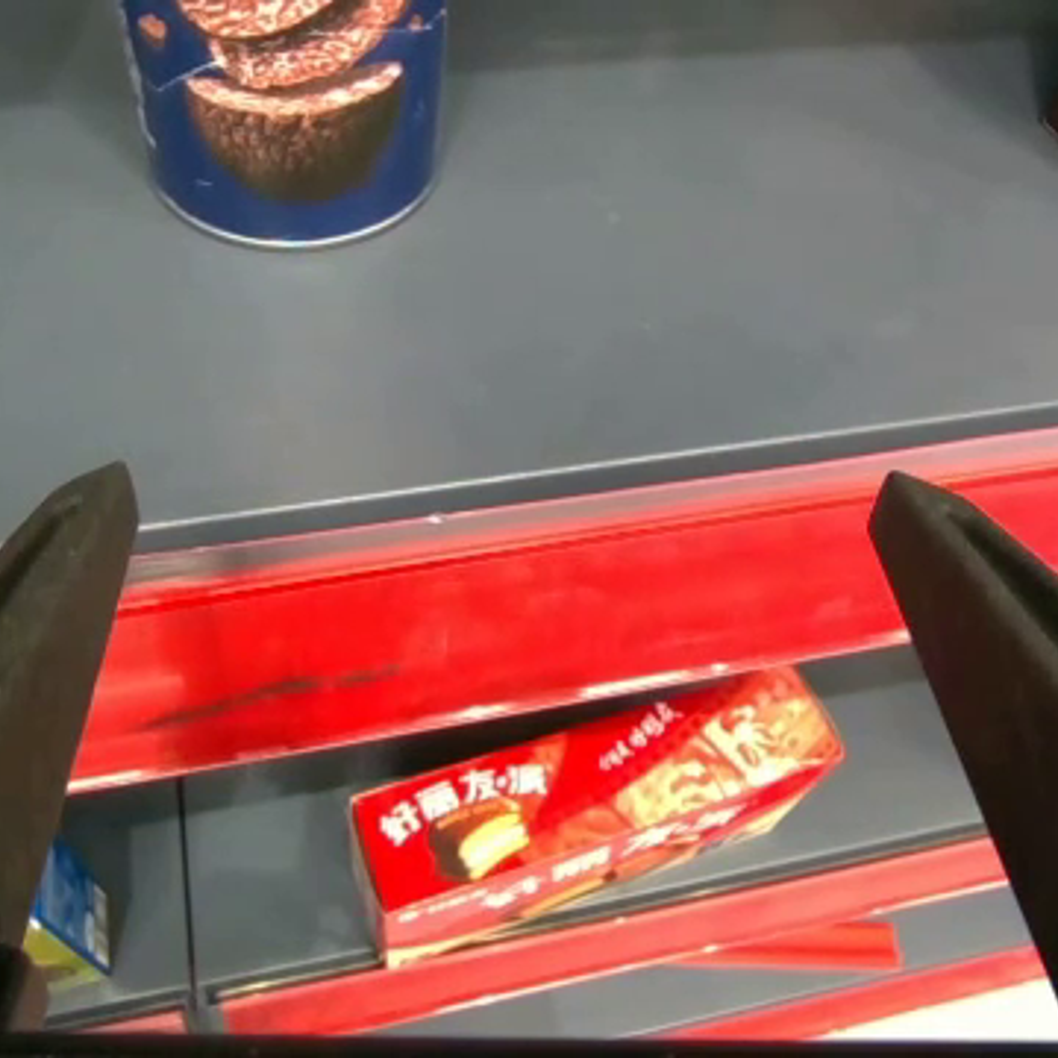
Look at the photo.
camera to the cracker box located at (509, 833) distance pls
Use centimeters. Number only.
43
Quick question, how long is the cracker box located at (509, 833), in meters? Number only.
0.23
